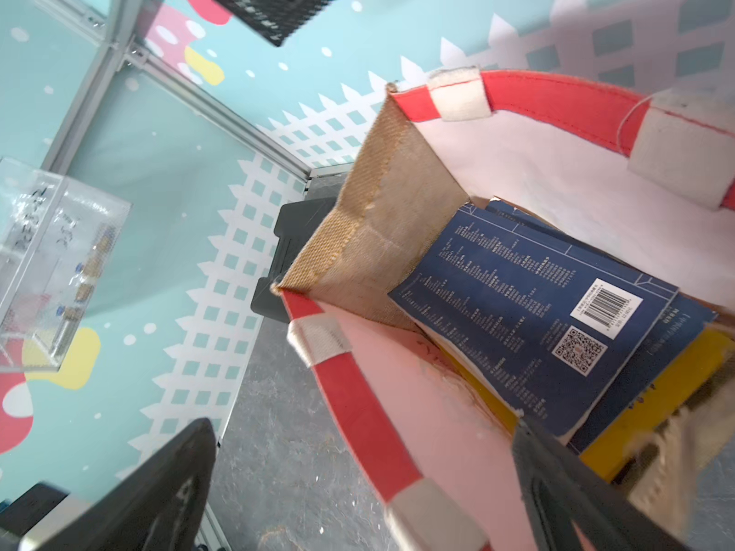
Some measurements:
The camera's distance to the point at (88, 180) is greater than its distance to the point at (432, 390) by 0.294 metres.
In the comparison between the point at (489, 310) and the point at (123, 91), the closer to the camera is the point at (489, 310).
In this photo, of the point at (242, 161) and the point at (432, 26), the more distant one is the point at (242, 161).
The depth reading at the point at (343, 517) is 0.435 metres.
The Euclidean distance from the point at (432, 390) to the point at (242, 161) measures 0.683 metres.
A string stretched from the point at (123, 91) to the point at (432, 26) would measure 0.563 metres.
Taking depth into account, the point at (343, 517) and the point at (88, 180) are 0.664 metres apart.
